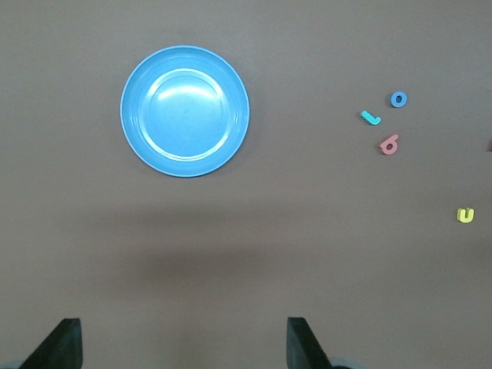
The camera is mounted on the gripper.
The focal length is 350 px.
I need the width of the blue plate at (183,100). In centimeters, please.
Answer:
19.8 centimeters.
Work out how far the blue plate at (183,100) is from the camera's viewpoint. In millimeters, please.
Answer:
551 millimeters.
